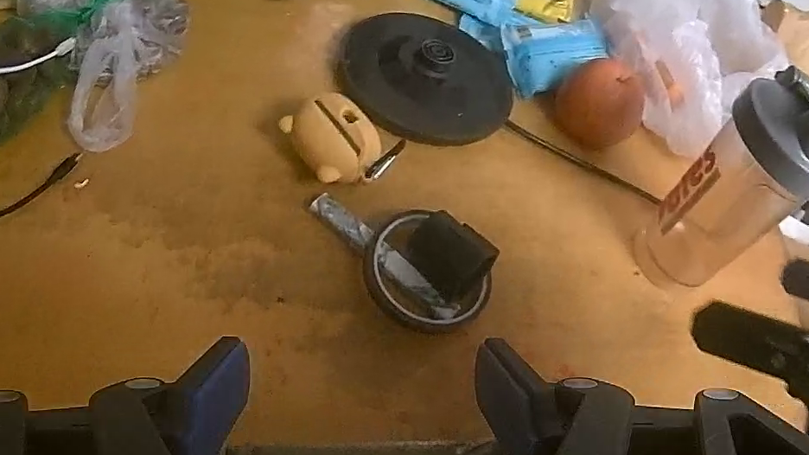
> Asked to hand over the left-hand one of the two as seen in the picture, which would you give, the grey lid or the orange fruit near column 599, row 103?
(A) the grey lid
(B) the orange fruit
B
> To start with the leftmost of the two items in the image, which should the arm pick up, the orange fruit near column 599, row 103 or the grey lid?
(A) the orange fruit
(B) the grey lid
A
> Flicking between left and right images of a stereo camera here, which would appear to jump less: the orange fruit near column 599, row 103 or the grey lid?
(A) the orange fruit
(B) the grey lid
A
